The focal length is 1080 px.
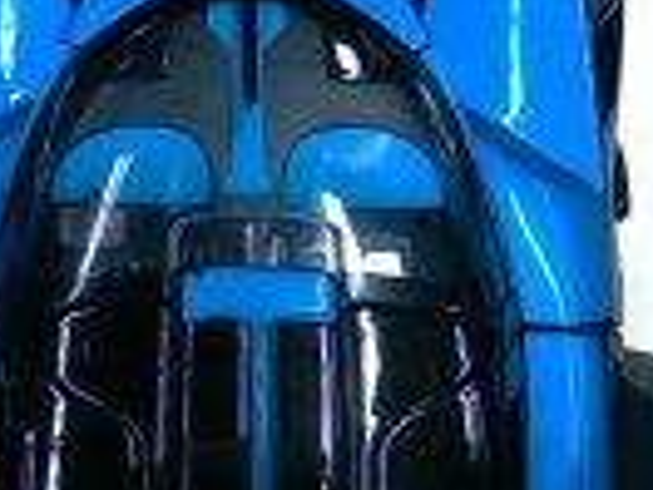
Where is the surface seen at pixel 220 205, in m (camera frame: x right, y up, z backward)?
(-0.008, 0.003, -0.081)

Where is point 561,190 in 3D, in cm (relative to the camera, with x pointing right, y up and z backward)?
(1.7, 0.4, -8.8)

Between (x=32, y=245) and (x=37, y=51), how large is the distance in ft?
0.054

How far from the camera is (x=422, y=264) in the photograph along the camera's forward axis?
0.082m

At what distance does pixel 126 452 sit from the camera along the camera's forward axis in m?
0.074

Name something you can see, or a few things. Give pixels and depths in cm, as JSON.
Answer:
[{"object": "car", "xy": [249, 121], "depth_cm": 8.4}]

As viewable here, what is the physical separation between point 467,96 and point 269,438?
0.033 metres

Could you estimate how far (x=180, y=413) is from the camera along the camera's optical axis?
7.3 cm

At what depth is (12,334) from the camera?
7.8cm

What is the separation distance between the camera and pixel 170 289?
0.077 m

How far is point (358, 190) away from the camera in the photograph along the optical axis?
8.3 cm

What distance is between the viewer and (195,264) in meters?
0.078

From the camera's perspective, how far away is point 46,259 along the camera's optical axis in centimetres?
7.9
